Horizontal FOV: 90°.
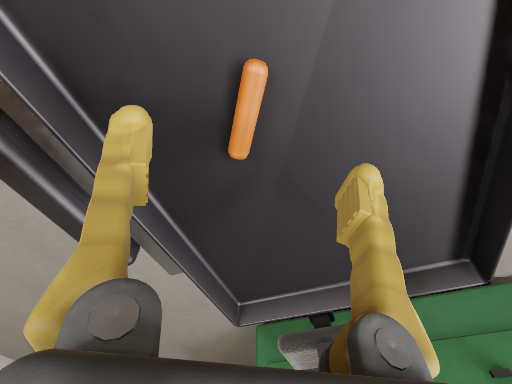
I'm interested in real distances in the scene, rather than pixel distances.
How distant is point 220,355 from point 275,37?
318.1 cm

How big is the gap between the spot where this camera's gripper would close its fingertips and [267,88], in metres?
0.091

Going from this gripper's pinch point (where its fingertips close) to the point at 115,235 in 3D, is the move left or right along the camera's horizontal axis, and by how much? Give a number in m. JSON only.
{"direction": "left", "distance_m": 0.037}

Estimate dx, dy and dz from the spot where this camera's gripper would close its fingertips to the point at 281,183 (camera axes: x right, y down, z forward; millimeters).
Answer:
(27, 9, 123)

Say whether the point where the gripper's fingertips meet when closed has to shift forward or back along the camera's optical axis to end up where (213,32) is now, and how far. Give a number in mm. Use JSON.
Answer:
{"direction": "forward", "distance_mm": 41}

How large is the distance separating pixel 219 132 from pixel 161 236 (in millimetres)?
127

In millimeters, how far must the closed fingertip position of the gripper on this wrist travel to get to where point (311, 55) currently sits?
104

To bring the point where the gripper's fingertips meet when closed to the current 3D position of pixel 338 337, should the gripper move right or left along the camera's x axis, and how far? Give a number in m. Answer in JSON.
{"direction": "right", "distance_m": 0.025}

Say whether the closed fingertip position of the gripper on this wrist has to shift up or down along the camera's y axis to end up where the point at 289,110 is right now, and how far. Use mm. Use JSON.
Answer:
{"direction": "up", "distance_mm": 50}

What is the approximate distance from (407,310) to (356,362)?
0.026 m

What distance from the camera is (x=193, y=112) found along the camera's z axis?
211 mm

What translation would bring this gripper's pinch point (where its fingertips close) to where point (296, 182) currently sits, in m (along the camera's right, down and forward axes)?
(0.042, 0.008, 0.122)

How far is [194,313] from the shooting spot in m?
2.143

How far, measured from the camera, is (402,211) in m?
0.283

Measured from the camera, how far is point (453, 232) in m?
0.305

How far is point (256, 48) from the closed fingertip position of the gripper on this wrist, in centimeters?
9.7

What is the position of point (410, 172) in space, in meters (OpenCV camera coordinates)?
(0.151, -0.019, 0.250)

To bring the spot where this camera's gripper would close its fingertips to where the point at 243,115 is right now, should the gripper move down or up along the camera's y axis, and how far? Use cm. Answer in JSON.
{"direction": "up", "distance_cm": 4.1}

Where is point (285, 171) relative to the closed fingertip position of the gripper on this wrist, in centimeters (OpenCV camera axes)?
(3.0, -0.3, 11.4)

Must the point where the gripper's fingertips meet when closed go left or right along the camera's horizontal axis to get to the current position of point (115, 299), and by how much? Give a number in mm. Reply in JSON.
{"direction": "left", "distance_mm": 28}
